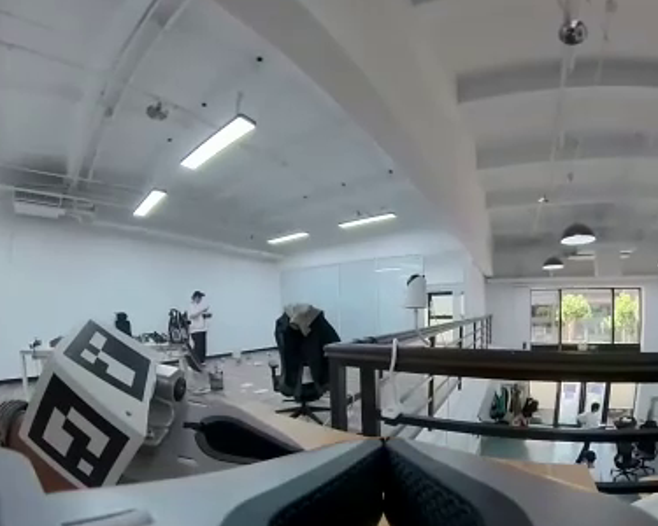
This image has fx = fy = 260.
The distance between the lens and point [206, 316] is 19.0 feet.
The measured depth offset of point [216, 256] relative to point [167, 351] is 10.6 feet.
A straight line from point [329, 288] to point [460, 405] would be 13.6 feet long.
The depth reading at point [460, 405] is 7.2 feet.
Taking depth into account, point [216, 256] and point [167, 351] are 11.4 feet apart.
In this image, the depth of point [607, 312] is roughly 12.4 feet.
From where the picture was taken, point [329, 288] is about 19.8 feet away.
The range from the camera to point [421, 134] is 5.5 feet.
